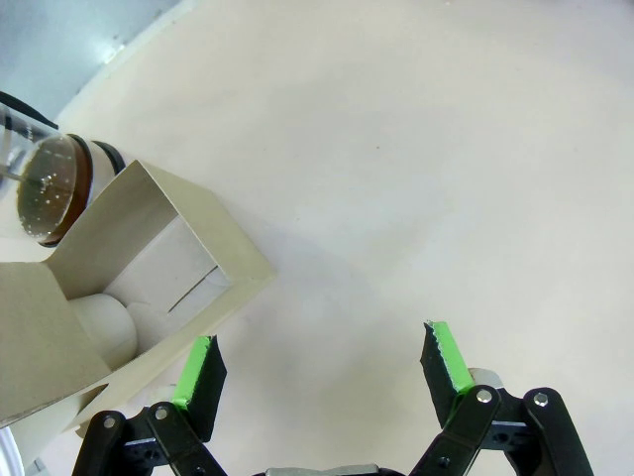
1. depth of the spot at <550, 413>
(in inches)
About 3.0 in.
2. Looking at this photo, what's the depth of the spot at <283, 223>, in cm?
Roughly 24.8 cm.
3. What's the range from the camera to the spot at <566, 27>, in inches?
The camera is 8.8 in from the spot at <566, 27>.
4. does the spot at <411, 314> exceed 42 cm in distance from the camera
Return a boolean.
false
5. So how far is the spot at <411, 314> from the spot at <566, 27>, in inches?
Around 11.5 in.
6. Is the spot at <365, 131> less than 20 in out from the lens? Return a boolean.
true
